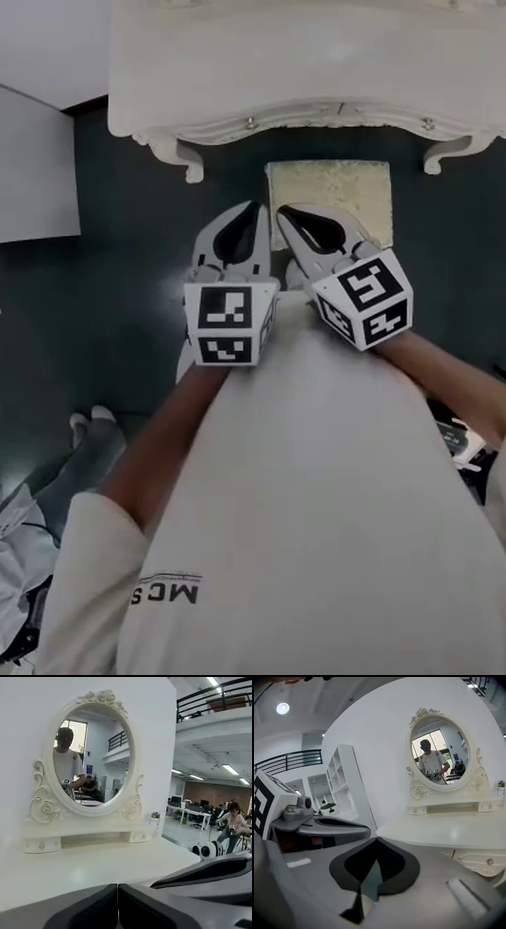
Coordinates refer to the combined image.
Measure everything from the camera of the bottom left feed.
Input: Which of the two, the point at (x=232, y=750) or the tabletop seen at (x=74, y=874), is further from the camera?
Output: The point at (x=232, y=750).
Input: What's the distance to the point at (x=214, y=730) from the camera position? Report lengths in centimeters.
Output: ~229.4 centimeters.
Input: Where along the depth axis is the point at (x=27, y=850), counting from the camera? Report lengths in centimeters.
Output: ~46.0 centimeters.
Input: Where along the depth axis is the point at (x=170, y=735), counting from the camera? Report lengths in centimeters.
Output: ~100.3 centimeters.
